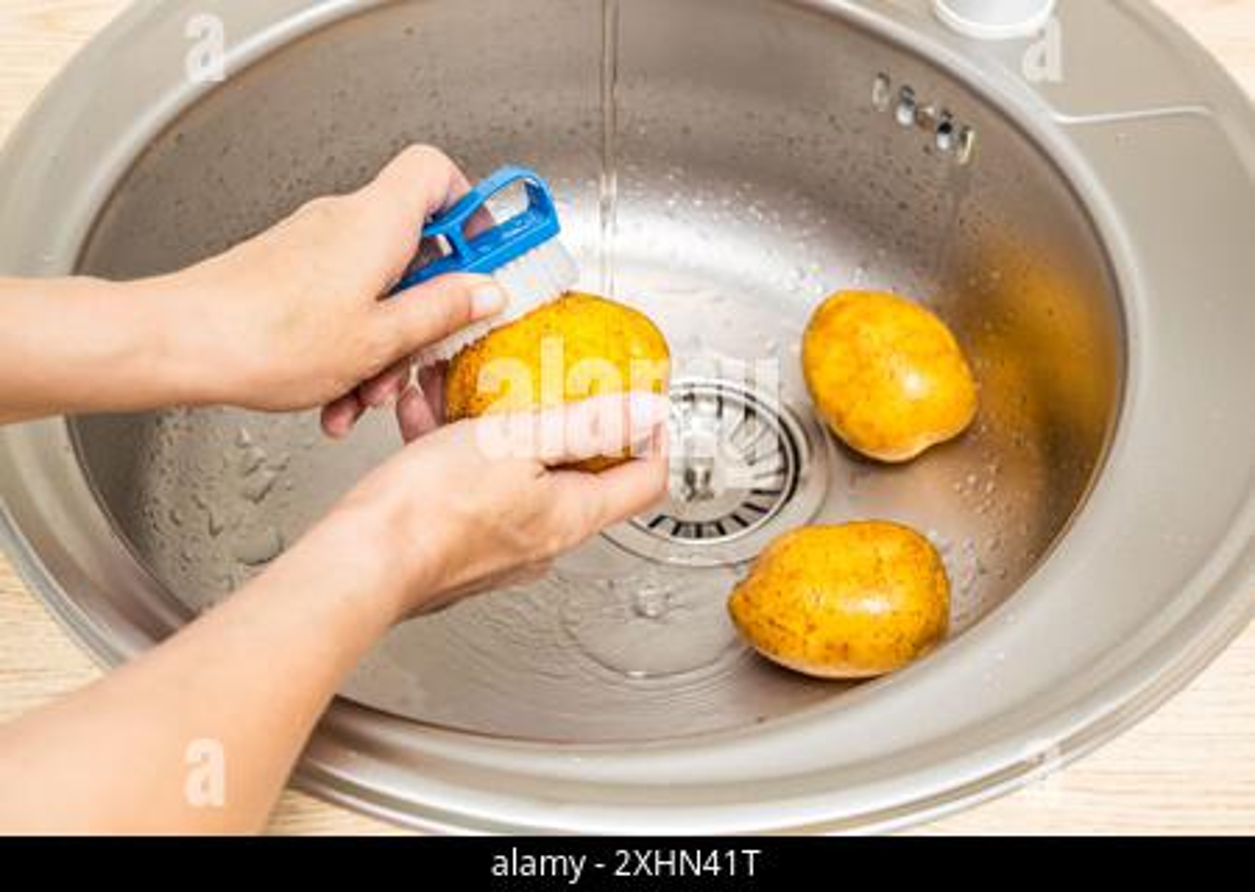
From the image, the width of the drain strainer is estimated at 9.4 centimeters.
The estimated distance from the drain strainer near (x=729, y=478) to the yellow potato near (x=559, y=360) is 22.7 centimeters.
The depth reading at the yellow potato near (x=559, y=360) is 86.9 centimeters.
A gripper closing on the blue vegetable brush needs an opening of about 5.4 centimeters.
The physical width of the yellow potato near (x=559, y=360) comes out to 6.4 centimeters.
